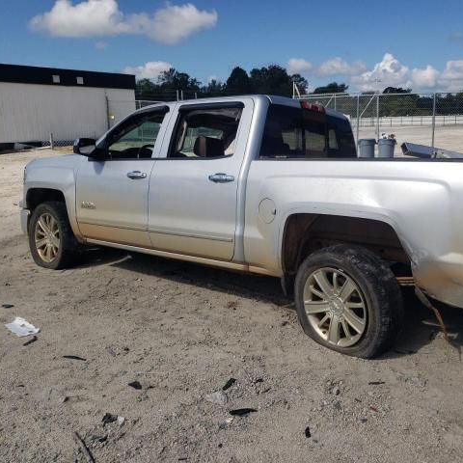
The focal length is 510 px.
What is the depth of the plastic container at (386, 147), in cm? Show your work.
Edge pixels: (386, 138), (386, 158)
True size ≈ 24.1 cm
Size in the image = 158 - 138 = 20 px
Depth = focal length × true size / size in the image = 510 × 24.1 / 20 = 614.5 cm
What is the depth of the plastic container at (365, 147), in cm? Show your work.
Edge pixels: (367, 138), (367, 158)
True size ≈ 23.7 cm
Size in the image = 158 - 138 = 20 px
Depth = focal length × true size / size in the image = 510 × 23.7 / 20 = 604.4 cm
